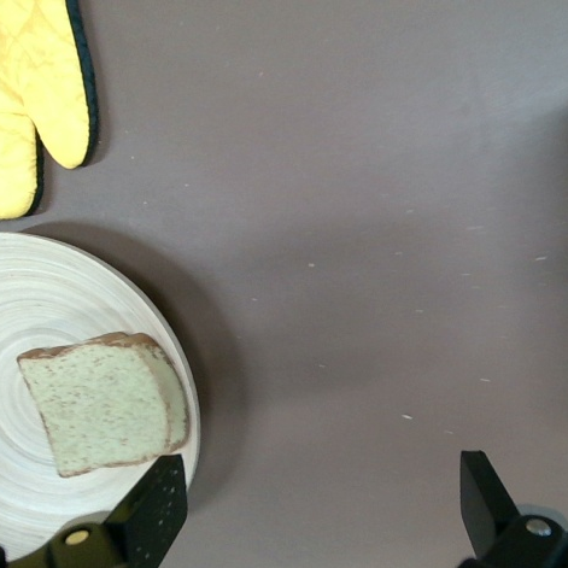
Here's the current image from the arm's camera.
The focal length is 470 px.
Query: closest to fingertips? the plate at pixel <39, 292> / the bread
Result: closer: the bread
